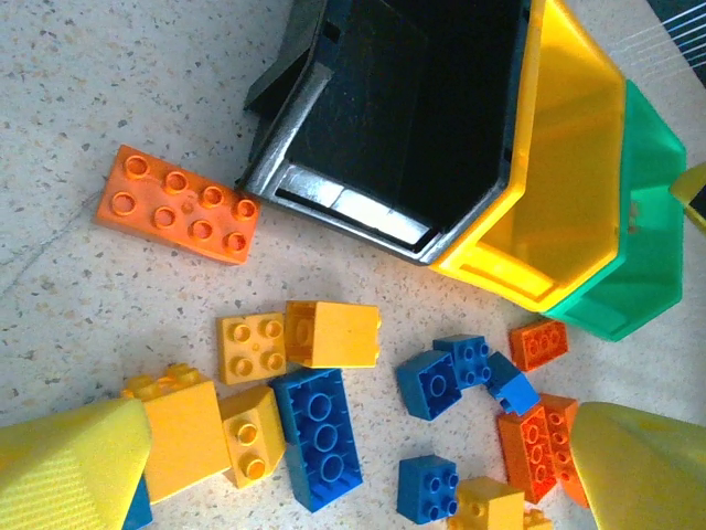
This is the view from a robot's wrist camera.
If a spotlight crossed the photo starting at the left edge, would it light the orange lego seen at (178, 204) before or after lighting the centre?
=> before
If every pixel's x is replaced by image width minus x, does the blue lego seen at (320, 436) then sit to the left or right of the orange lego seen at (178, 204)?
=> left
After turning the picture upside down, would the orange lego seen at (178, 204) end up nearer the bottom edge than the blue lego seen at (320, 436)?
=> yes
